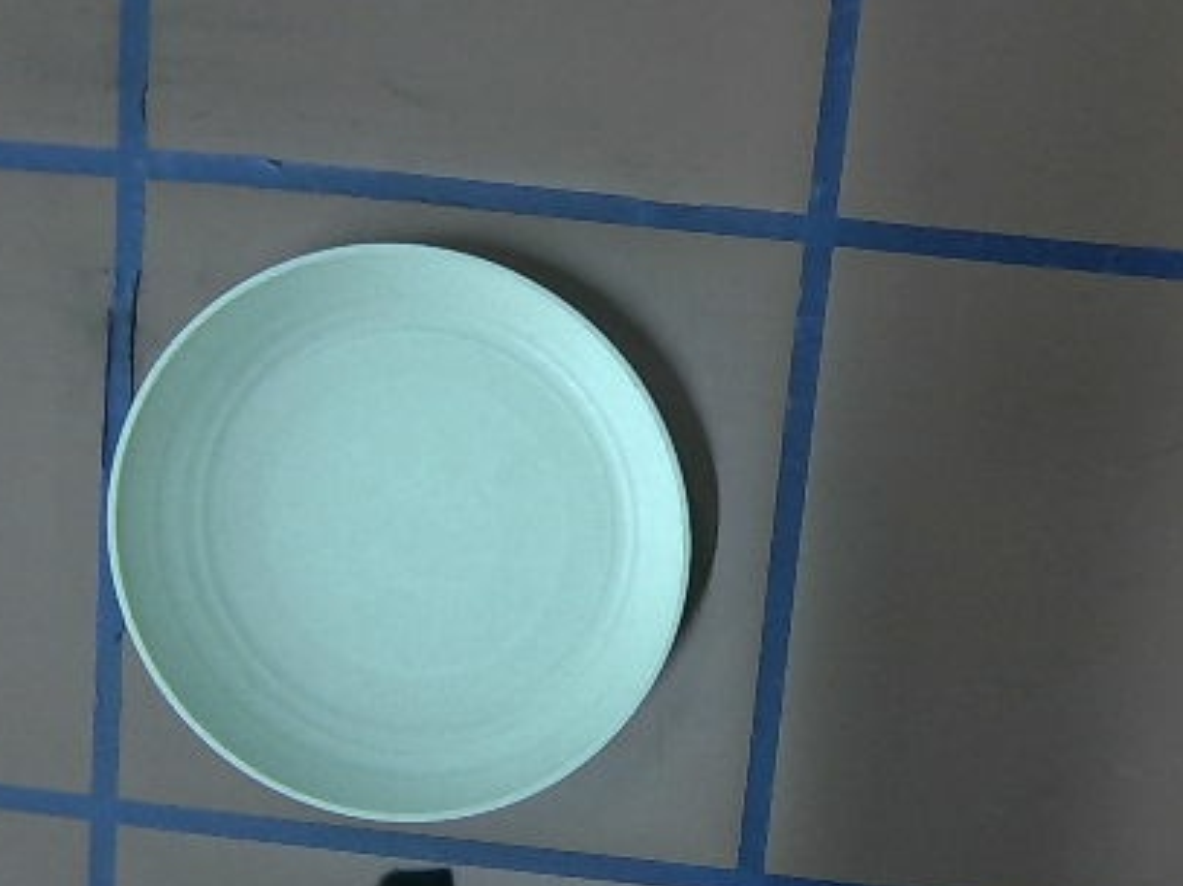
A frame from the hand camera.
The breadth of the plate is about 8 in.
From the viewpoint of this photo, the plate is 19 in away.
